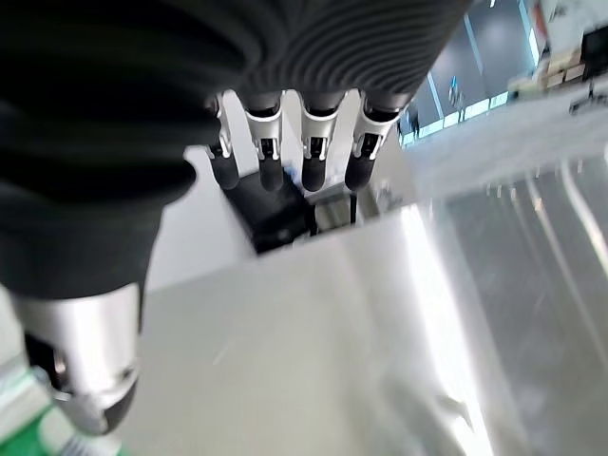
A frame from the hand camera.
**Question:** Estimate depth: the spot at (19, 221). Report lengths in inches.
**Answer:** The spot at (19, 221) sits about 1.8 in away.

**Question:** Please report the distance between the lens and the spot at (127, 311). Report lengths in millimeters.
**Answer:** Roughly 63 mm.

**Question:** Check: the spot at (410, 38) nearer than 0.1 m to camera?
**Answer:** yes

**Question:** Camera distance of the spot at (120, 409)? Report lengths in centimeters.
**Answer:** Close to 7.1 cm.

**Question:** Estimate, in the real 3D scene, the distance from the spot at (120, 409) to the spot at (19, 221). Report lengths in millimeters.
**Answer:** About 50 mm, straight-line.

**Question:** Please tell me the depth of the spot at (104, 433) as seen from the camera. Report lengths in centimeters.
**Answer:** Roughly 7.3 cm.

